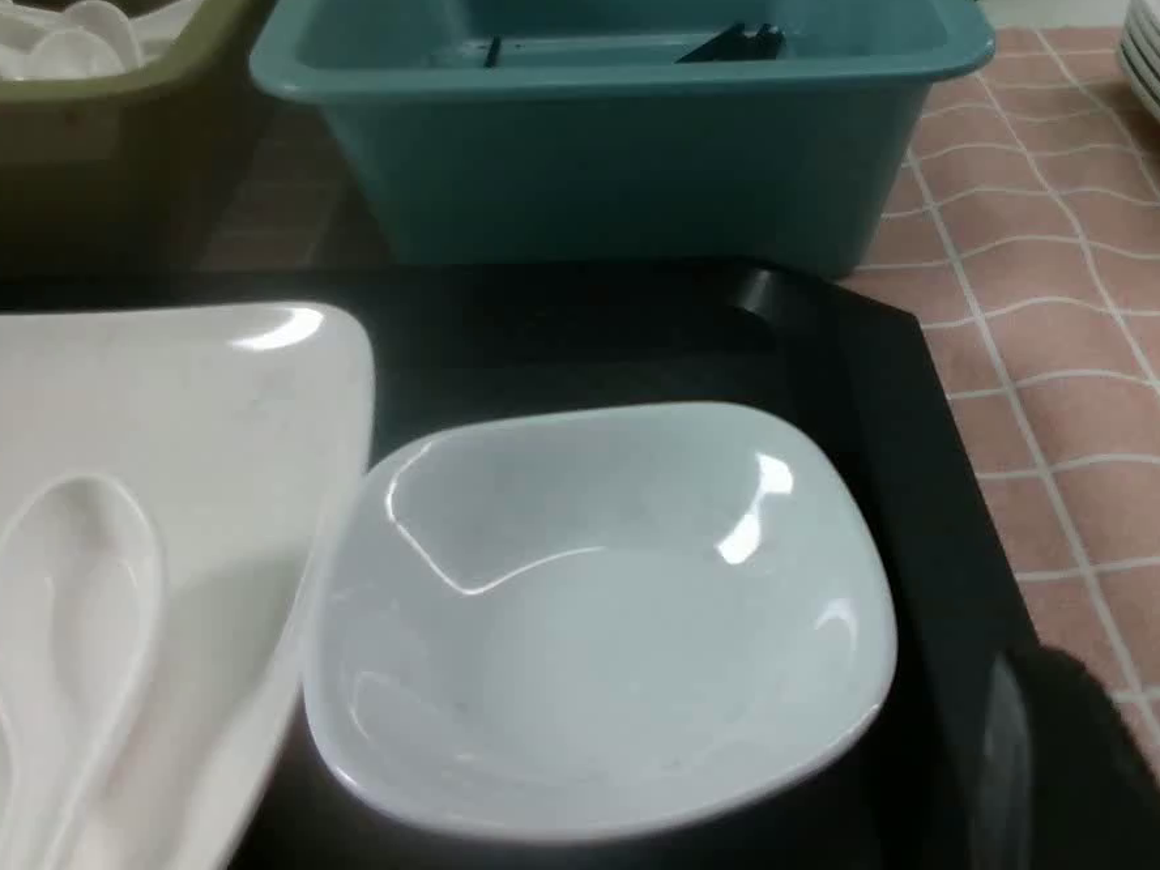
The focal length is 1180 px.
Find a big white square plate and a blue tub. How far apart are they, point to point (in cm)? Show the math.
Big white square plate: pixel (157, 372), depth ≈ 36.1 cm
Blue tub: pixel (613, 177), depth ≈ 38.4 cm
Offset across the image ≈ 15.1 cm
Depth offset = 38.4 - 36.1 = 2.3 cm
Total distance = √(offset across the image² + depth offset²) = √(15.1² + 2.3²) = 15.3 cm
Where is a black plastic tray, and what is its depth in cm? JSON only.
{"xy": [902, 453], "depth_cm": 31.9}
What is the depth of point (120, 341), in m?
0.365
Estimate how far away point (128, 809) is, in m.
0.257
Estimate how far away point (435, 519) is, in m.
0.303
